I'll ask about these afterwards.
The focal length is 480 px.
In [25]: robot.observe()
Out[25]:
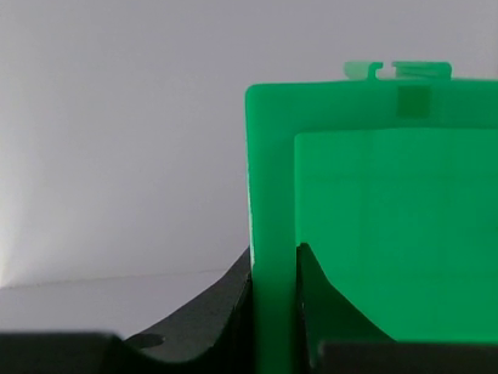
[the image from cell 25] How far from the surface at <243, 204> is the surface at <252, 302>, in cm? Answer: roughly 61.7 cm
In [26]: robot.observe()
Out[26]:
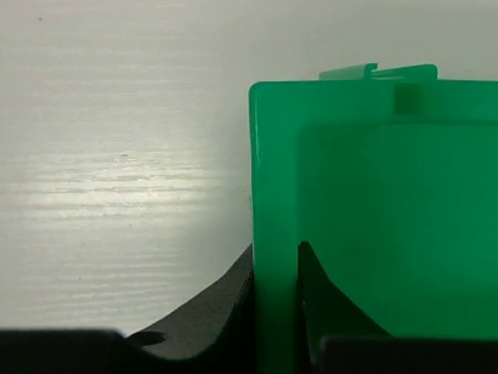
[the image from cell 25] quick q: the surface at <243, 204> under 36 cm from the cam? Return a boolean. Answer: false
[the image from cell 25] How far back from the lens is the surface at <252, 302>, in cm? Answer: roughly 9.3 cm
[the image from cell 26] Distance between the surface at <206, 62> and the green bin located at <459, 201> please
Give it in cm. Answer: roughly 12.0 cm
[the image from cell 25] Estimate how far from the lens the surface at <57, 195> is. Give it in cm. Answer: roughly 71.3 cm
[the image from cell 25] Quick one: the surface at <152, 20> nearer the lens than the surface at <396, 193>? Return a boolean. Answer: false
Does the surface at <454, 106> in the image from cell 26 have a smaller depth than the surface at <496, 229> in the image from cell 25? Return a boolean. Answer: true
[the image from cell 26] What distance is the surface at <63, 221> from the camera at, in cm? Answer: roughly 20.1 cm
